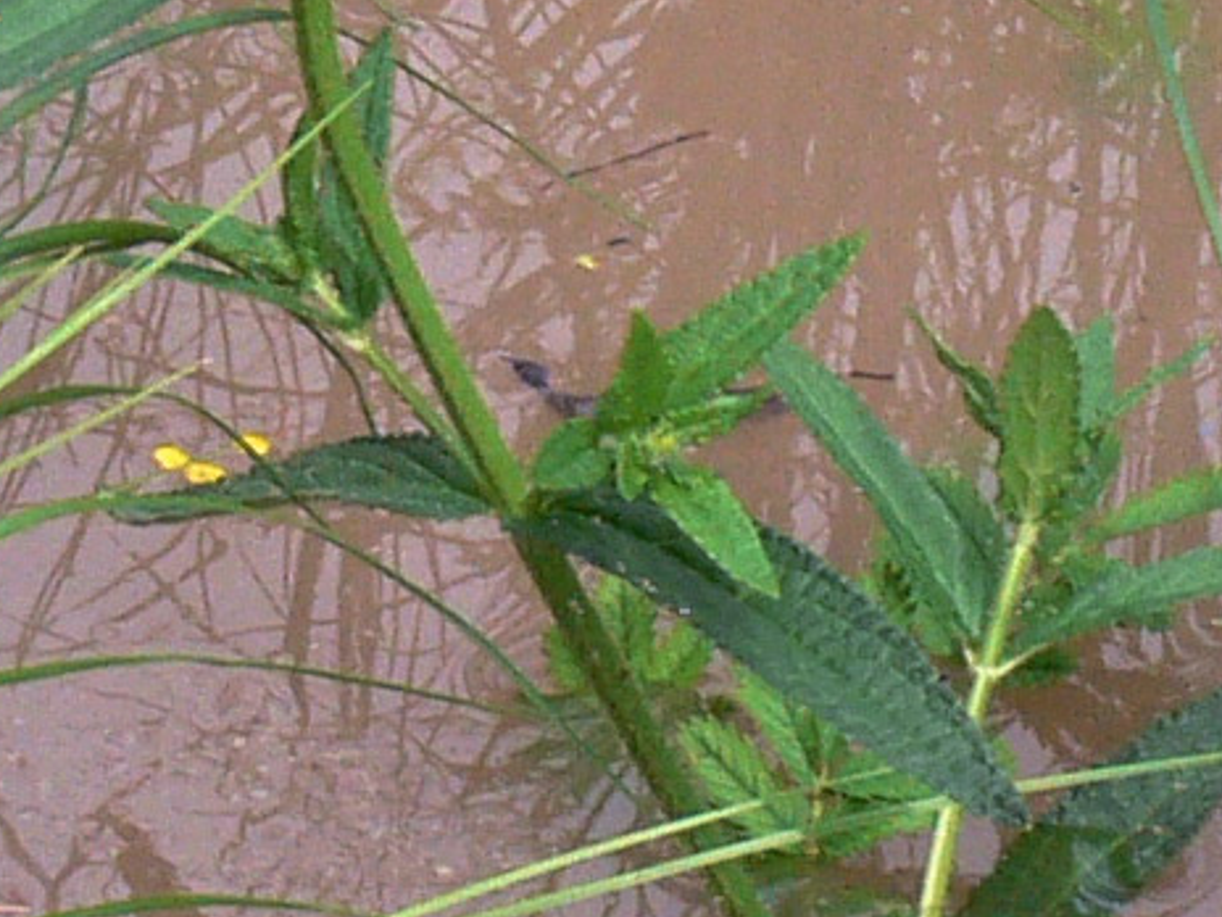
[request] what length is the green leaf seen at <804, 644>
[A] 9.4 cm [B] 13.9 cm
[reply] A
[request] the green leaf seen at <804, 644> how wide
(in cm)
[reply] 2.2 cm
